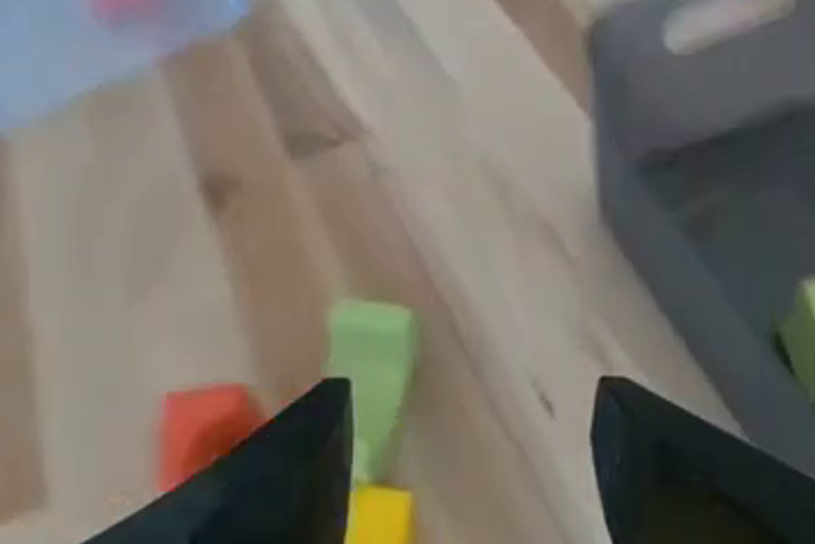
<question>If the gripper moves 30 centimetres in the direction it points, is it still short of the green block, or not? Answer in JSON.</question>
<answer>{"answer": false}</answer>
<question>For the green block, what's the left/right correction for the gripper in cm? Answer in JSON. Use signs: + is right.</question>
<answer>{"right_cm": -2.3}</answer>
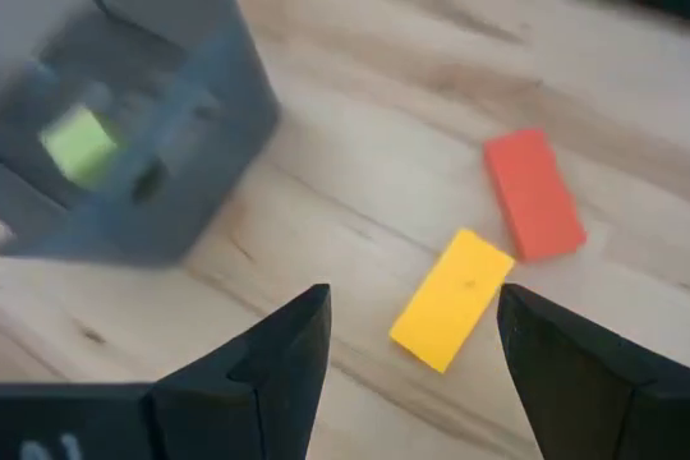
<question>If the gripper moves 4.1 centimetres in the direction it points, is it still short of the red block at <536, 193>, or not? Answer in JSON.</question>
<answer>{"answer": true}</answer>
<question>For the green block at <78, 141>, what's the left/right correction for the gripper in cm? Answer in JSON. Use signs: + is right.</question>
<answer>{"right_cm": -16.5}</answer>
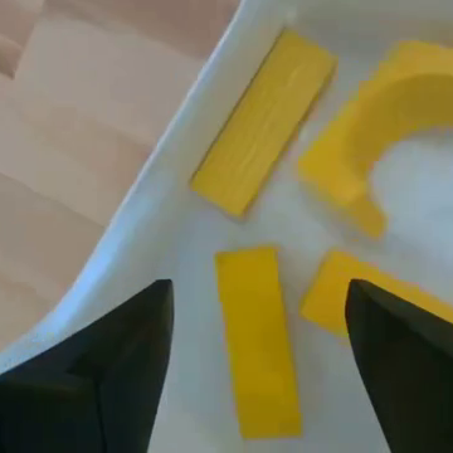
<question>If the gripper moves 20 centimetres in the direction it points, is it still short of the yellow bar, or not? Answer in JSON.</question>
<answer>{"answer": false}</answer>
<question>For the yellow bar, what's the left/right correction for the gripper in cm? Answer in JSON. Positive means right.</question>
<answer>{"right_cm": 0.7}</answer>
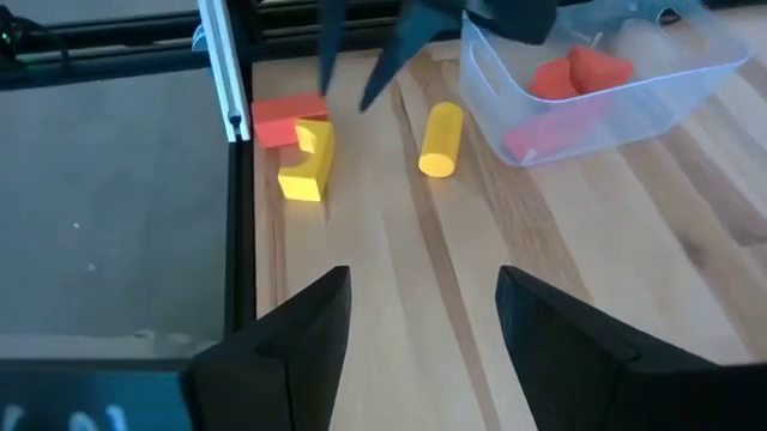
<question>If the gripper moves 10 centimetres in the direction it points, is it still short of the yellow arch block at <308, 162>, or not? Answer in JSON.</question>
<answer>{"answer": true}</answer>
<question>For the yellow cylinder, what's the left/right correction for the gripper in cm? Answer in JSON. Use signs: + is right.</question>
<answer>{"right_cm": 3.2}</answer>
